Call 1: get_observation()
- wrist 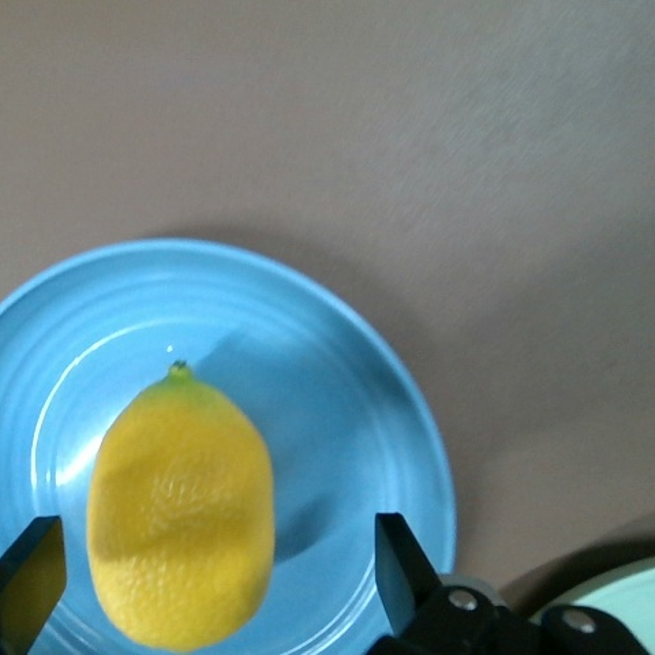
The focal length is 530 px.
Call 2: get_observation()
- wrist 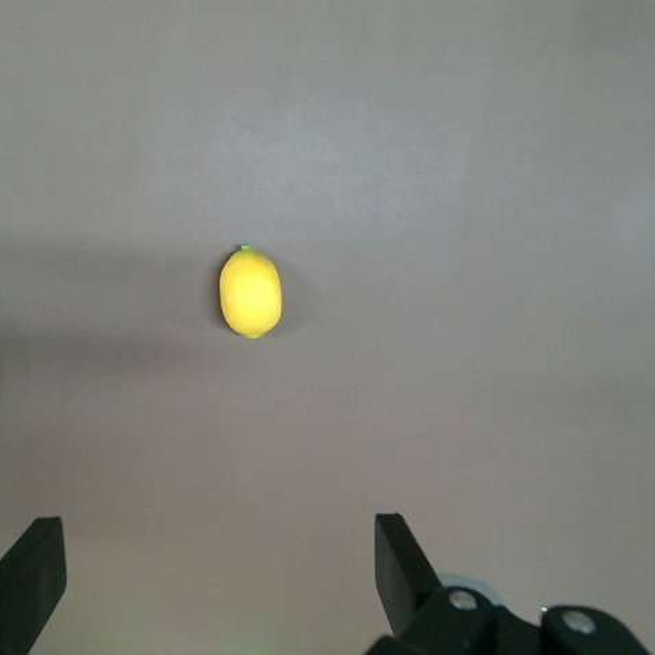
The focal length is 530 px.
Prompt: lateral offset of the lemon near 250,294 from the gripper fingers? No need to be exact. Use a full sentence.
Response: The lateral offset of the lemon near 250,294 from the gripper fingertips is 9 millimetres right.

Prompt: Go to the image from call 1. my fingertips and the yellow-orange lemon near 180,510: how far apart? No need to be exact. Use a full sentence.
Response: The distance separating the yellow-orange lemon near 180,510 from the fingertips is 25 millimetres.

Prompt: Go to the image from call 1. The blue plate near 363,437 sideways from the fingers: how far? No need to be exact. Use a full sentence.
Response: Measured sideways from the fingers, the position of the blue plate near 363,437 is 49 millimetres right.

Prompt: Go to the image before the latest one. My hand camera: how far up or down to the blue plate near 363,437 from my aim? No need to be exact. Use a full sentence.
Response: Aligning the fingers with the blue plate near 363,437, as seen in the wrist camera, takes a vertical move of 19 millimetres up.

